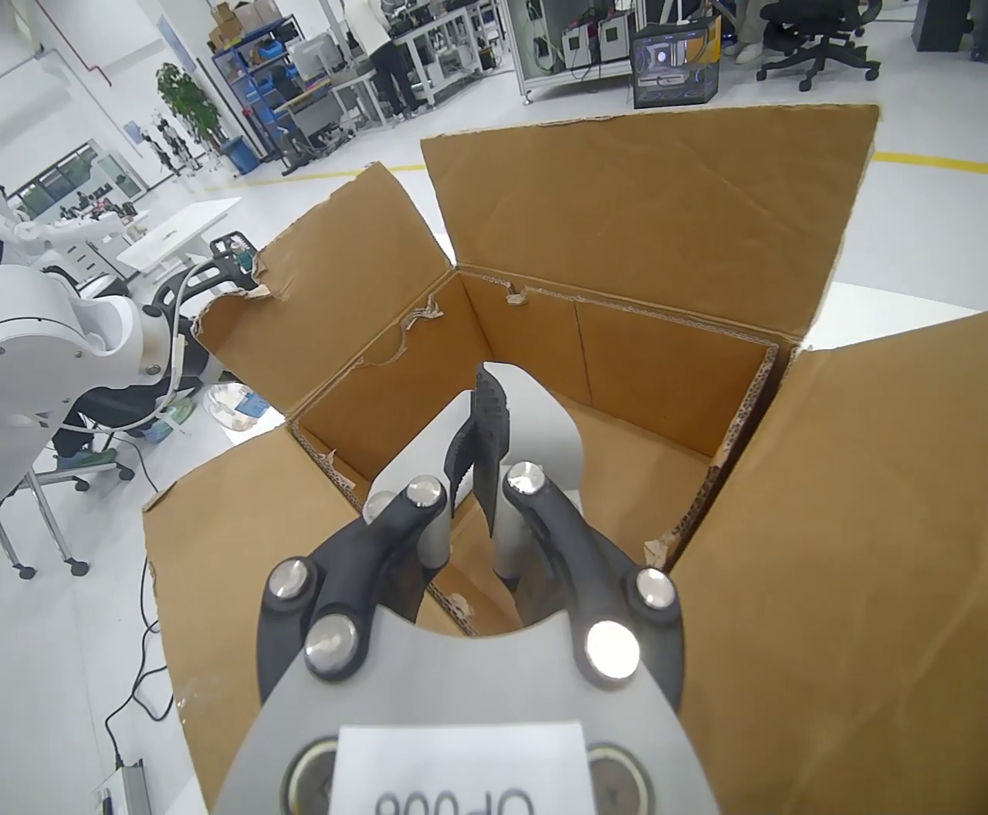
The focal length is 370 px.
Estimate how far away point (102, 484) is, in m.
1.748
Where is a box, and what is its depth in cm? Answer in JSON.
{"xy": [674, 60], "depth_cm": 215.2}
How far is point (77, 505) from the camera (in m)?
1.711
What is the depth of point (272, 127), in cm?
477.9
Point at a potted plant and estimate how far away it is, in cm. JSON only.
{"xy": [183, 97], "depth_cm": 469.5}
